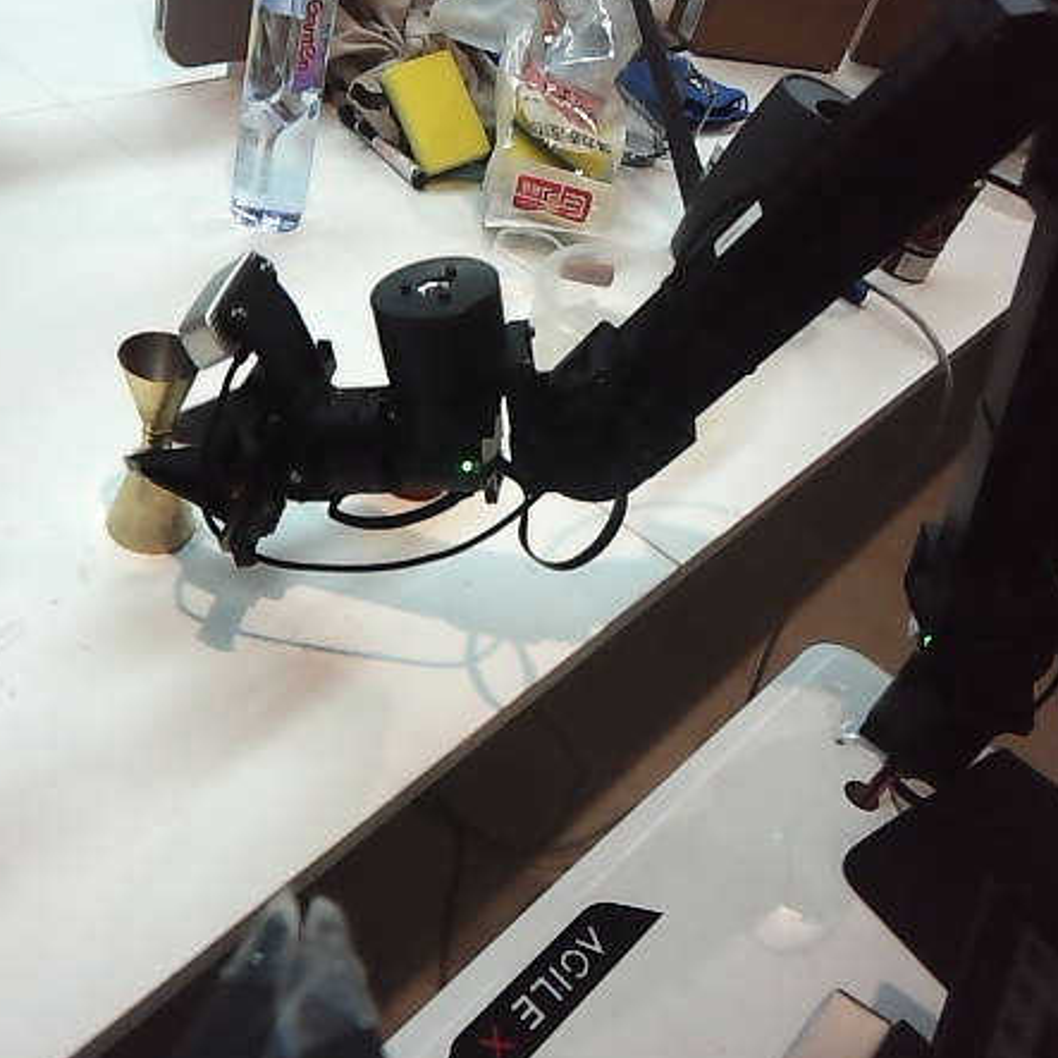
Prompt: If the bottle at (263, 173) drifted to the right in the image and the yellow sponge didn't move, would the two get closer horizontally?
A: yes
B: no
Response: A: yes

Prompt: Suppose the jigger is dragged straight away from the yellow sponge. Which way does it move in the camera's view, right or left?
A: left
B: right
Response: A: left

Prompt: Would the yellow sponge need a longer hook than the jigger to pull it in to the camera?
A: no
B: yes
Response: B: yes

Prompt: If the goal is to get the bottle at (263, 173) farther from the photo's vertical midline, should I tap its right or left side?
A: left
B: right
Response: B: right

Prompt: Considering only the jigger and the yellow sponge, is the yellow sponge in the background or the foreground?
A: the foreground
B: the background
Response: B: the background

